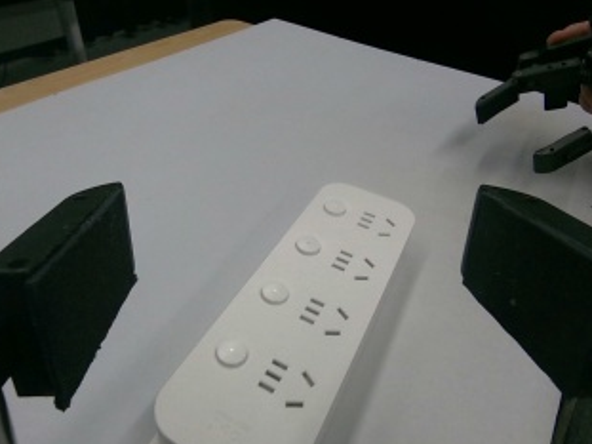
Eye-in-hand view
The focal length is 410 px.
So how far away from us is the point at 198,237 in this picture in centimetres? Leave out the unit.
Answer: 29.0
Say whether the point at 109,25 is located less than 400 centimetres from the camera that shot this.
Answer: yes
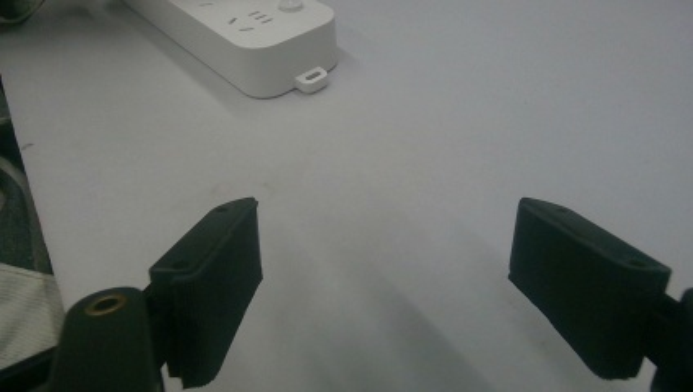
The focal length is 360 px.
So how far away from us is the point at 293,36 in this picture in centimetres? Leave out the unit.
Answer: 18.6
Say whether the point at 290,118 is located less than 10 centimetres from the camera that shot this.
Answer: no
